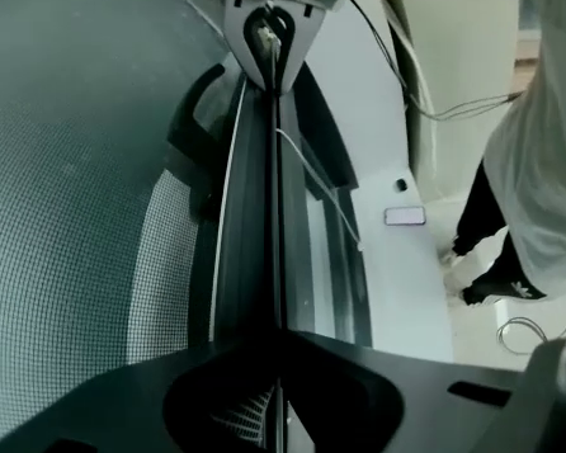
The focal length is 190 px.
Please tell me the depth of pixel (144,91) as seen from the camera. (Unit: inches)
5.7 inches, roughly.
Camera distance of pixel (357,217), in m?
The depth is 0.842 metres.
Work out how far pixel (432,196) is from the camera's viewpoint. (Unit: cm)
Around 86.4 centimetres.
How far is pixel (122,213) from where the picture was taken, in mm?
122 millimetres or so.
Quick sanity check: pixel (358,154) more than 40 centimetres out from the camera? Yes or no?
yes
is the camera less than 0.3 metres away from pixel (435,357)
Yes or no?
no
